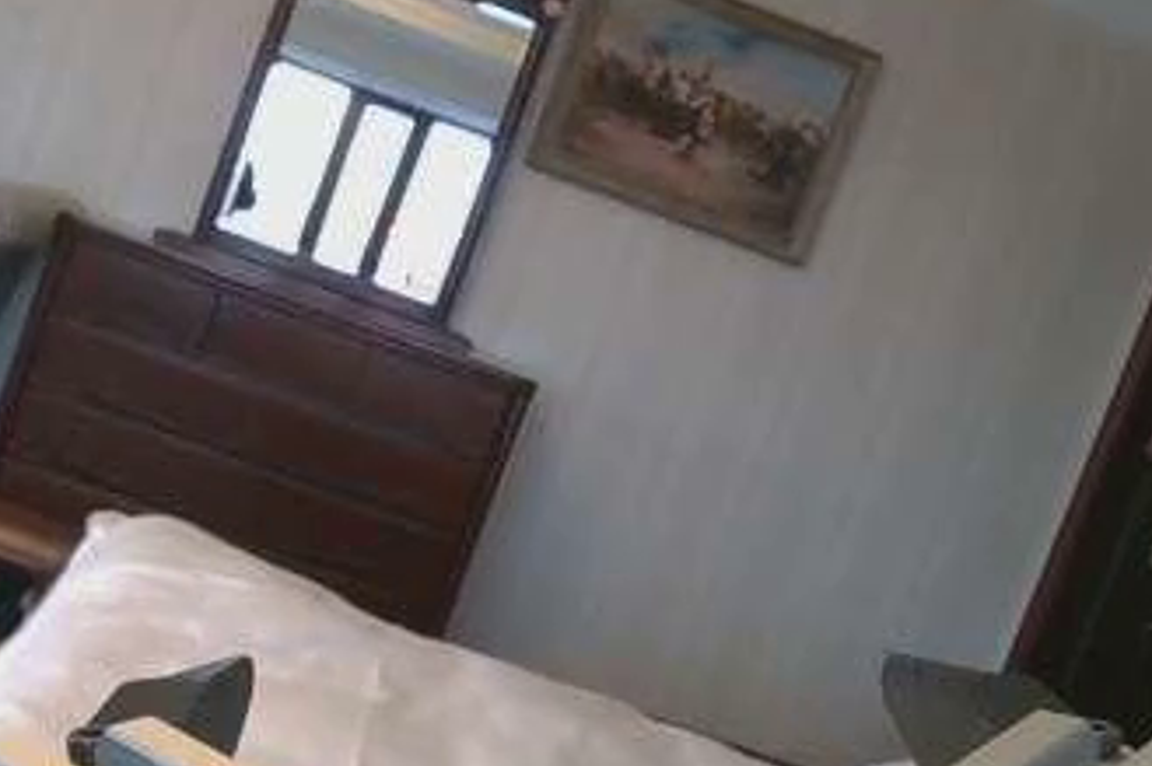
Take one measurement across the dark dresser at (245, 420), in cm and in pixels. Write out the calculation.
True size ≈ 113.0 cm
Opposite edges: (21, 347), (487, 499)
Size in the image = √((487 - 21)² + (499 - 347)²) = 490 px
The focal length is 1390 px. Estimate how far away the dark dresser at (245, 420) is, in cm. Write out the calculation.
Depth = focal length × true size / size in the image = 1390 × 113.0 / 490 = 320.6 cm
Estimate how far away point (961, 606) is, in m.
3.835
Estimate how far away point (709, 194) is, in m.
3.700
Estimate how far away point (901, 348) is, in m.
3.772
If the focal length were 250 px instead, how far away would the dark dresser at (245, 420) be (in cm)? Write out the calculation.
Depth = focal length × true size / size in the image = 250 × 113.0 / 490 = 57.7 cm
